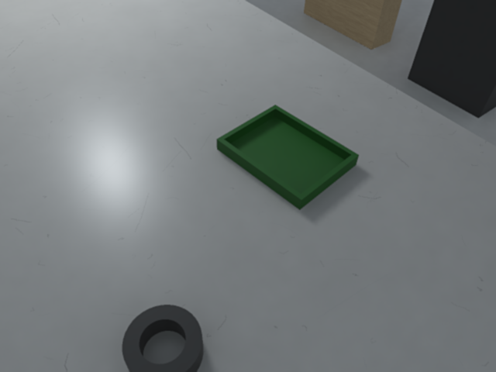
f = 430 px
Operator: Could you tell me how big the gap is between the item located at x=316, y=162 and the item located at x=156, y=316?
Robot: 15 centimeters
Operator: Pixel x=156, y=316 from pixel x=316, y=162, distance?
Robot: 23 centimeters
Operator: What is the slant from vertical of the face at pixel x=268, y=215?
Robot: 90 deg
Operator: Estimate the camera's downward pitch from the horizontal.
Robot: 46 deg
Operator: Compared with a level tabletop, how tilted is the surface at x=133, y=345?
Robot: 0 deg
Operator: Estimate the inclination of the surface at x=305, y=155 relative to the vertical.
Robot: 90 deg
